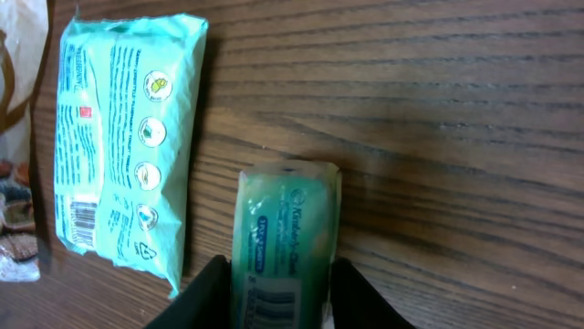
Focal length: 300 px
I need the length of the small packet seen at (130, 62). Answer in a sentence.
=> The span of the small packet seen at (130, 62) along its longest direction is 0.116 m.
